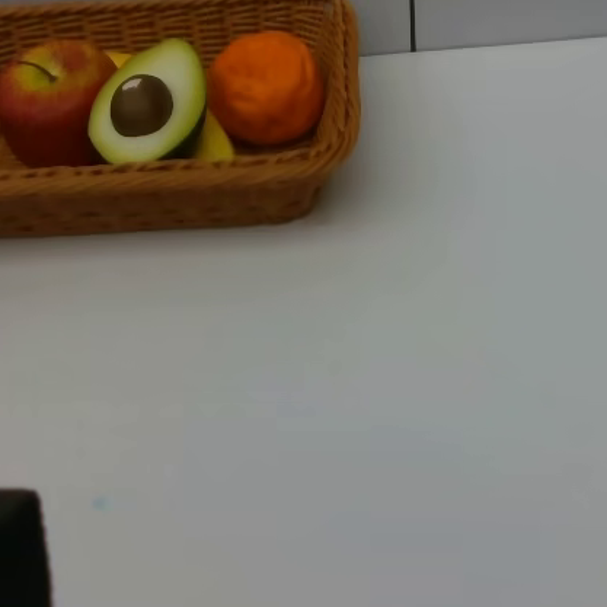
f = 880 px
the halved avocado est. width:
7 cm
dist the halved avocado at [147, 111] to the red apple at [47, 89]:
7 cm
lens-to-halved avocado distance:
51 cm
